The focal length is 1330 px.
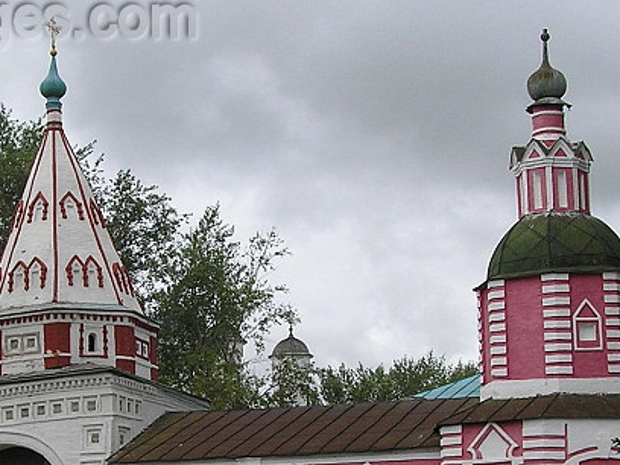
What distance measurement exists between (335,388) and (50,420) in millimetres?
29405

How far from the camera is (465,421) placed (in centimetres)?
2158

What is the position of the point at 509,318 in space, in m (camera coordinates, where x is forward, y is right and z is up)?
(22.43, 3.34, -1.44)

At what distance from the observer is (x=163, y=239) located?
40674 mm

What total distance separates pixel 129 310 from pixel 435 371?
3233 cm

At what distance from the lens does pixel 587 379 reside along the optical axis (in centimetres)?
2185

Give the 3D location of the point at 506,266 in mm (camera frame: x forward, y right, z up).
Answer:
(22669, 3313, -585)

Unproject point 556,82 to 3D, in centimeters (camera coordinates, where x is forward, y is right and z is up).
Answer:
(2377, 430, 260)

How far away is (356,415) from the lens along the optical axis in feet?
81.2

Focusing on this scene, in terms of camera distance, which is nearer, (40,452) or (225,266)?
(40,452)

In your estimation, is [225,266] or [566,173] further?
[225,266]

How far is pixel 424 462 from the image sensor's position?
22381mm

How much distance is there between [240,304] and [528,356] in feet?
55.0

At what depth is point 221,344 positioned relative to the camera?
125ft

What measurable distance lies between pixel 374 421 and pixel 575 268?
4668 mm

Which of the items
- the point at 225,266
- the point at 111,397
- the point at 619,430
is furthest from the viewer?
the point at 225,266

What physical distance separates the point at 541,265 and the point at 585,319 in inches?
45.5

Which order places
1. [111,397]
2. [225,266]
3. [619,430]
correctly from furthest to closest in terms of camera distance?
[225,266], [111,397], [619,430]

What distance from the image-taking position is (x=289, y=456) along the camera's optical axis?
23275 millimetres

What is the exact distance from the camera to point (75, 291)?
90.0 ft

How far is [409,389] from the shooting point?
184ft

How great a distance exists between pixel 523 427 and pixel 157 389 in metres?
8.30

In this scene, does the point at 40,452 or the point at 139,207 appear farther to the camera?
the point at 139,207
